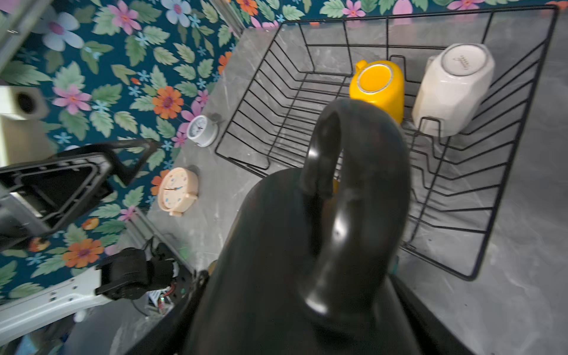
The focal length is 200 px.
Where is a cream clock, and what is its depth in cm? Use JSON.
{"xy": [178, 191], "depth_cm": 57.4}
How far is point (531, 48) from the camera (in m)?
0.336
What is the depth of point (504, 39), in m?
0.358
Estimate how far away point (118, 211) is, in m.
0.661
